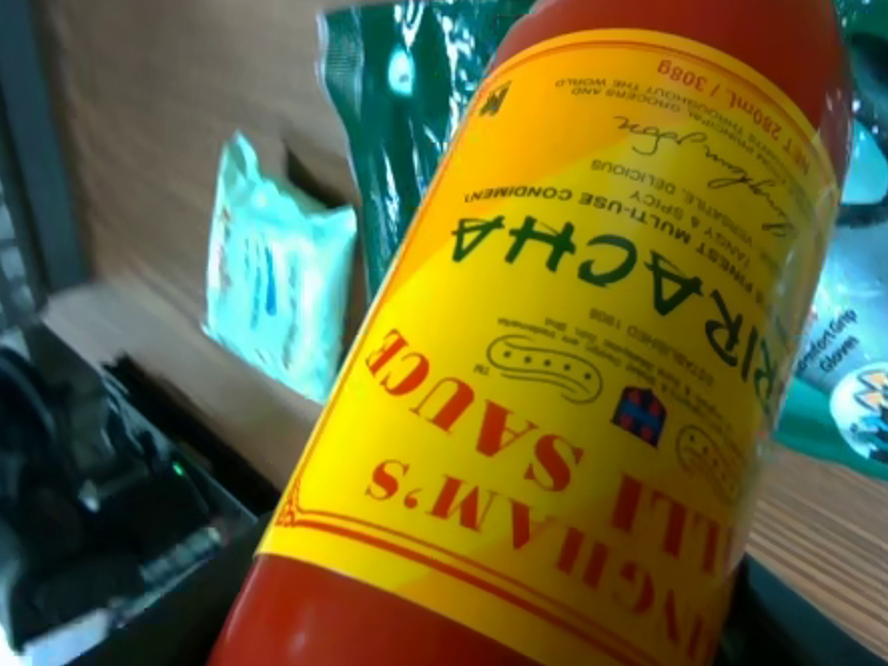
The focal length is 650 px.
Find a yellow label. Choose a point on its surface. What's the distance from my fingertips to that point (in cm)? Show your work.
Where the fingertips would meet: pixel (489, 549), depth ≈ 9.5 cm
Yellow label: pixel (598, 291), depth ≈ 6.7 cm
Ahead = object depth − fingertip depth = 6.7 − 9.5 = -2.8 cm
Right of the fingertips ≈ 1.1 cm
Down from the fingertips ≈ -3.7 cm
Distance = √(ahead² + right² + down²) = √((-2.8)² + 1.1² + (-3.7)²) = 4.8 cm
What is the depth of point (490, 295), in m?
0.069
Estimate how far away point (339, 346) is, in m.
0.328
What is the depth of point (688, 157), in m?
0.075
